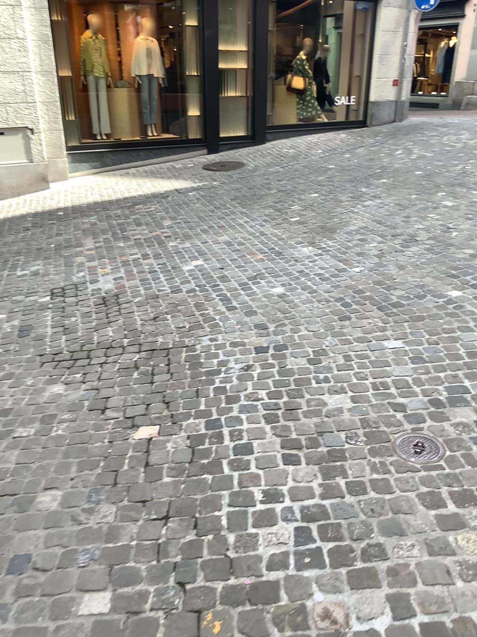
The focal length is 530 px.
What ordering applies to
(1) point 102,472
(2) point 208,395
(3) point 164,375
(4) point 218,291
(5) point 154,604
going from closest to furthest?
1. (5) point 154,604
2. (1) point 102,472
3. (2) point 208,395
4. (3) point 164,375
5. (4) point 218,291

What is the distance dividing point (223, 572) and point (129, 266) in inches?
137

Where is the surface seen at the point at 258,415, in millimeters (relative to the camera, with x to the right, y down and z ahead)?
(101, 501, 2547)

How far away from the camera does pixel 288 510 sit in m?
1.96

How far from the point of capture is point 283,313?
361 cm

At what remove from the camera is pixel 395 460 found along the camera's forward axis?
2148mm

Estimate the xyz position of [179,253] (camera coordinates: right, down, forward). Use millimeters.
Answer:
(-553, -544, 4988)

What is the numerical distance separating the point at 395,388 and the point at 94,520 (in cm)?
153

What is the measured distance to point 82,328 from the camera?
3709mm

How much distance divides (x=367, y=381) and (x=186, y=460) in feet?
3.42

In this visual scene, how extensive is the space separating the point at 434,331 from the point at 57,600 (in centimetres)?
243

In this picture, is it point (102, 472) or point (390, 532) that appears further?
point (102, 472)

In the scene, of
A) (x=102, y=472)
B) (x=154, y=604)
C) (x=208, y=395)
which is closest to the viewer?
(x=154, y=604)

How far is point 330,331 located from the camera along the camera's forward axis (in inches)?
130

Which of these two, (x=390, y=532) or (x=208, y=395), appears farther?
(x=208, y=395)

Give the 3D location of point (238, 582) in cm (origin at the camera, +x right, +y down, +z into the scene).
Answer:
(0, 86, 168)

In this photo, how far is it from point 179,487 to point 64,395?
1.07 m

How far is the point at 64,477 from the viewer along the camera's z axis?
87.4 inches

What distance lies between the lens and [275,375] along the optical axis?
2.87m

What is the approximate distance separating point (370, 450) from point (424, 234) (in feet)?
10.3

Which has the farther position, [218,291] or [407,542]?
[218,291]

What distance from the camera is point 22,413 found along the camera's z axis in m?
2.75

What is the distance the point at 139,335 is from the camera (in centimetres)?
351
